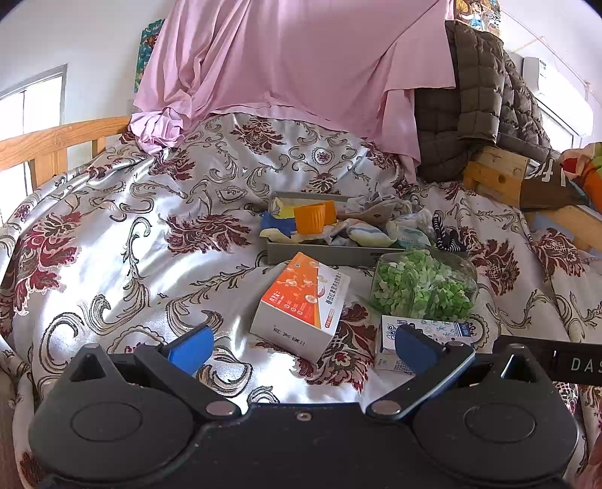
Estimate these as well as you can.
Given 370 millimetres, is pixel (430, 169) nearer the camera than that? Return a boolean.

false

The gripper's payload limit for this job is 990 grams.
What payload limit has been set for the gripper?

990 grams

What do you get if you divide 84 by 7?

Dividing 84 by 7 gives 12.

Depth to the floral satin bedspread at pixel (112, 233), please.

~270 millimetres

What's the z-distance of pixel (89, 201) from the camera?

~317 millimetres

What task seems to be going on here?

The gripper seems to be about to pick up or sort items lying on the bed.

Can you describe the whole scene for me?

A black gripper with blue pads reaches over a bed covered in a shiny, patterned spread. On the bed are an orange and white box, a grey tray of mixed items, a clear container of leafy green pieces and another small white box. Behind them are a wooden bed frame, a draped pink cloth and a dark quilted item.

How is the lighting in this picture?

Bright, with daylight from the windows

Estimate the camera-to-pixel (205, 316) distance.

~264 millimetres

